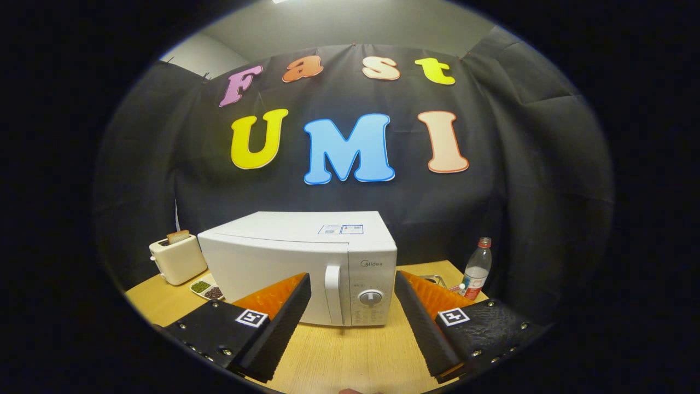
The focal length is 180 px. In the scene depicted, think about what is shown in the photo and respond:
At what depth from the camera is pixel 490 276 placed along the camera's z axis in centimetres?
52.2

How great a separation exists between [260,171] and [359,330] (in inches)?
28.72

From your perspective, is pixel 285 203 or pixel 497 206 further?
pixel 285 203

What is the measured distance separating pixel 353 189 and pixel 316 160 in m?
0.193

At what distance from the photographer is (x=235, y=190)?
0.674 metres

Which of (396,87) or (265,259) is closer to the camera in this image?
(265,259)

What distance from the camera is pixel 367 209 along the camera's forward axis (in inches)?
25.13

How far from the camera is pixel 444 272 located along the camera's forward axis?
19.52 inches

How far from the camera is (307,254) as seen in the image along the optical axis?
0.789ft

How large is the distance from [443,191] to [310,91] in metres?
0.746

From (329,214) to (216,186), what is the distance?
63.9 centimetres

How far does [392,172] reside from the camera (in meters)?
0.616

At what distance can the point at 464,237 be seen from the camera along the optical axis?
559mm

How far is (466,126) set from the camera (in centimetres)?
54.0

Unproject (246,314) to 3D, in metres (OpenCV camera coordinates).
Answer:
(-0.057, 0.066, 0.063)

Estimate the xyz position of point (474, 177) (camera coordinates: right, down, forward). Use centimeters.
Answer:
(42.9, -11.2, 53.5)

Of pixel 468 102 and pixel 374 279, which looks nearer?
pixel 374 279
